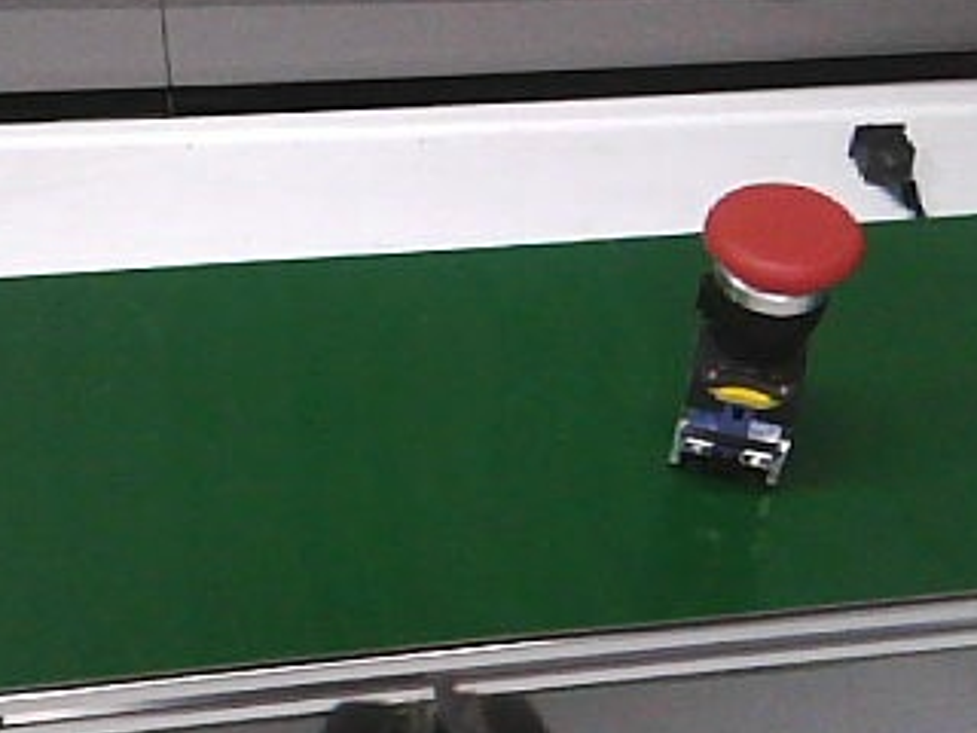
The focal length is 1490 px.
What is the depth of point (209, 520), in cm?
38.8
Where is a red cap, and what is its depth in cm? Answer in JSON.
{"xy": [783, 239], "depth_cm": 35.6}
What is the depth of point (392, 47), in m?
0.62
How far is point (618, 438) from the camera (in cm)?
41.4
